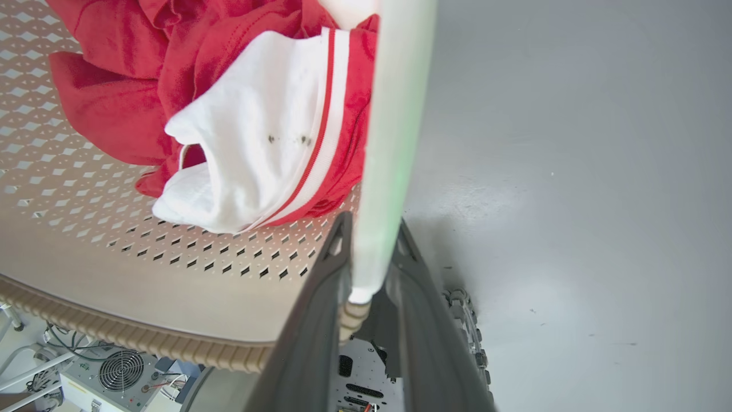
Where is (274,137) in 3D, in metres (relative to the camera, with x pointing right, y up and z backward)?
(-0.055, 0.040, -0.173)

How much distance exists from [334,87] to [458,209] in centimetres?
26.2

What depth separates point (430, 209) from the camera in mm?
389

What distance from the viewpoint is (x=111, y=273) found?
16.9 centimetres

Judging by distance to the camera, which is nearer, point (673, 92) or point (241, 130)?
point (241, 130)

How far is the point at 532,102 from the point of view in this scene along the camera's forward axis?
307mm

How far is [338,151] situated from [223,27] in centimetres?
11.3

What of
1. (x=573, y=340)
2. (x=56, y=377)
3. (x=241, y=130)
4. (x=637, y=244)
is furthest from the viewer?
(x=56, y=377)

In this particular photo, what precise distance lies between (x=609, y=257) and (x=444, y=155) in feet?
0.862

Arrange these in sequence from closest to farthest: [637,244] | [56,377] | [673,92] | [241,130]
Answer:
[241,130]
[673,92]
[637,244]
[56,377]

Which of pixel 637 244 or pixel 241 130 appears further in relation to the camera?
pixel 637 244

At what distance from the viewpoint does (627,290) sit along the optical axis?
1.261ft

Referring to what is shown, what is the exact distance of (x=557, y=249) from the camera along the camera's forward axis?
1.235 ft

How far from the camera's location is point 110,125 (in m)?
0.209

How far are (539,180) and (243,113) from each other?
0.333 metres

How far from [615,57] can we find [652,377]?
0.538 metres

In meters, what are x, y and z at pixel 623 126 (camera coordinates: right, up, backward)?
(0.281, 0.082, -0.295)

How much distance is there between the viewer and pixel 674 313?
38.7 cm

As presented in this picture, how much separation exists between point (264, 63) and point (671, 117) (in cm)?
40.0

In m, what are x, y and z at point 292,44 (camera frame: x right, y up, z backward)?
(-0.044, 0.098, -0.173)

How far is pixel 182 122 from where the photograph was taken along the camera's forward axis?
15.8 cm

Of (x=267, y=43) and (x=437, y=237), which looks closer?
(x=267, y=43)

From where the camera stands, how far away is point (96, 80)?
0.201m
